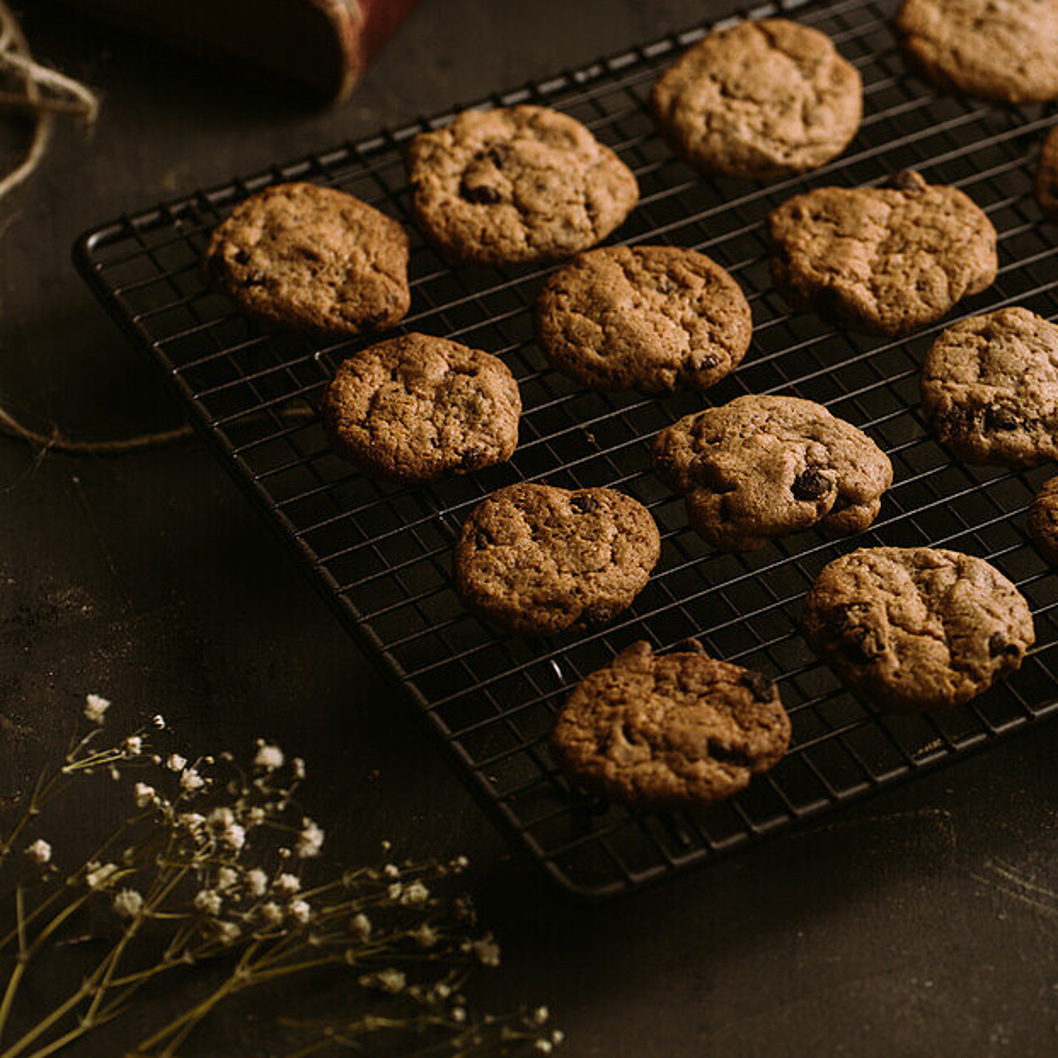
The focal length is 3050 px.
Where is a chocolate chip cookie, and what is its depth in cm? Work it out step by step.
Position in the image: (770, 471)
Edges: (653, 460), (891, 479)
Apparent span = √((891 - 653)² + (479 - 460)²) = 239 px
Real span ≈ 4.9 cm
Depth = focal length · real span / apparent span = 3050 · 4.9 / 239 = 62.5 cm
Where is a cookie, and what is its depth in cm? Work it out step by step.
Position in the image: (670, 728)
Edges: (552, 735), (787, 721)
Apparent span = √((787 - 552)² + (735 - 721)²) = 235 px
Real span ≈ 4.5 cm
Depth = focal length · real span / apparent span = 3050 · 4.5 / 235 = 58.4 cm
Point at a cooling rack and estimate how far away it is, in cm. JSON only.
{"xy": [610, 431], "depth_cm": 65.7}
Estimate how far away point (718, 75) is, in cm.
69.8
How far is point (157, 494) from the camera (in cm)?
65.8
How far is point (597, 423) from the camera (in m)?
0.64
